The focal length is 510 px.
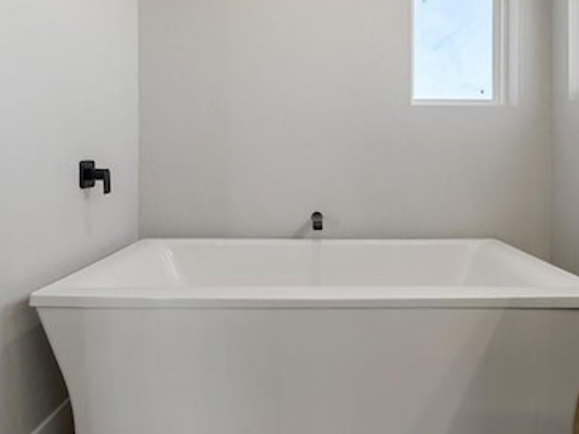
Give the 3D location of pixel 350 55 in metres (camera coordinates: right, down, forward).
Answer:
(0.32, -0.86, 2.64)

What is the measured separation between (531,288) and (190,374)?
44.5 inches

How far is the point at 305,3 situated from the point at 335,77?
1.37 feet

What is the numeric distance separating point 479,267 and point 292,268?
90cm

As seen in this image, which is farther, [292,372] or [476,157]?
[476,157]

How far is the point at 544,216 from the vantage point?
2.70 m

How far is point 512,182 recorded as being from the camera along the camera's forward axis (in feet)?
8.81

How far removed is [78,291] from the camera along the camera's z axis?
65.6 inches

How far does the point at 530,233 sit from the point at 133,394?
210 cm

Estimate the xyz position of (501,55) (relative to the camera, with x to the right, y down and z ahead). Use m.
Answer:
(1.17, -0.90, 2.72)

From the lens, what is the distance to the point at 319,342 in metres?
1.64

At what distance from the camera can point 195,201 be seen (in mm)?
2794

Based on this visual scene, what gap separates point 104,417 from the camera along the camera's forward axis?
172 centimetres

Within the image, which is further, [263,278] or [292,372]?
[263,278]

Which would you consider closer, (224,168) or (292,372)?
(292,372)

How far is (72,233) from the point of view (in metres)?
2.12

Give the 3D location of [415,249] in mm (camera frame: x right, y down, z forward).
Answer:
(626, 157, 2544)

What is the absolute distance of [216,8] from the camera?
265 cm

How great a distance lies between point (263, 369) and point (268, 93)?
1.53 metres

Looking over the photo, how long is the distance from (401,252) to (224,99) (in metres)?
1.22

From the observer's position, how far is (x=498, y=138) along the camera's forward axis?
2.67 m
